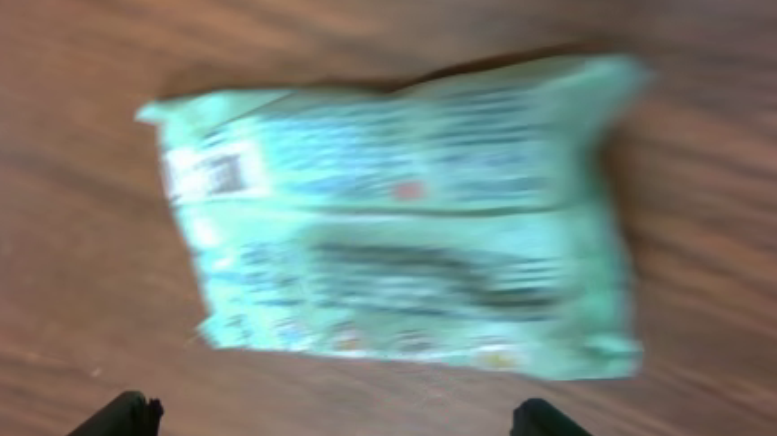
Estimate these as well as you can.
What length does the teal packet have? Best guess, 12.2 cm.
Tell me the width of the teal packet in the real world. It's about 7.5 cm across.
